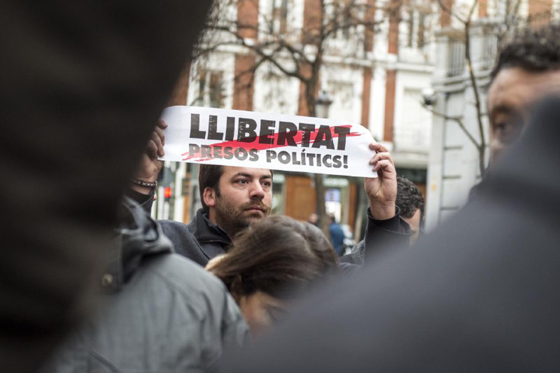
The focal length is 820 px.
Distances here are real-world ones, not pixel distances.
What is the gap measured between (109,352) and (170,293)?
0.15 m

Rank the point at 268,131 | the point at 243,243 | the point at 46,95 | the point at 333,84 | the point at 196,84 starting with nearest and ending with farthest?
the point at 46,95
the point at 243,243
the point at 268,131
the point at 196,84
the point at 333,84

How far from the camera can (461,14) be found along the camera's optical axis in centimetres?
1538

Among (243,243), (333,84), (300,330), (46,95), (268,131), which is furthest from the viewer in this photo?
(333,84)

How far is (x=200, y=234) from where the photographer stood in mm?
4016

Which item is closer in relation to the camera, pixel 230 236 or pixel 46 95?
pixel 46 95

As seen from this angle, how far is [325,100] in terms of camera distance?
1443 cm

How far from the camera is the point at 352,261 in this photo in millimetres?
3746

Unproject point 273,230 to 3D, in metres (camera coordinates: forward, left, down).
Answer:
(2.18, 0.02, 0.12)

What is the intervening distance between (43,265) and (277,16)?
16730 mm

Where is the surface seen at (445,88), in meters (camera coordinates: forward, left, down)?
(19.34, -3.87, -2.30)

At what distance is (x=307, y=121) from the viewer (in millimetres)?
3754

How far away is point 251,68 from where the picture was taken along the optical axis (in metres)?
15.1

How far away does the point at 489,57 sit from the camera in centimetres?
1700

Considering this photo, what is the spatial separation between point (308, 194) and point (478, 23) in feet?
53.2

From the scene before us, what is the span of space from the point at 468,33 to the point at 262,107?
7.29 m

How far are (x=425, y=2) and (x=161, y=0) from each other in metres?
16.3

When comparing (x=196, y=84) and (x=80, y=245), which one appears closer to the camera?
(x=80, y=245)

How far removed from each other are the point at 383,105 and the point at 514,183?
1220 inches

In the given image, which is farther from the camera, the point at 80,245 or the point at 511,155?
the point at 511,155

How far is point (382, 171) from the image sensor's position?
3.51 metres

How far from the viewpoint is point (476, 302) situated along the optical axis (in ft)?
2.06

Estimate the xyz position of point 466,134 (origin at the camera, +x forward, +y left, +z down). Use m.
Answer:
(17.42, -3.94, -1.09)
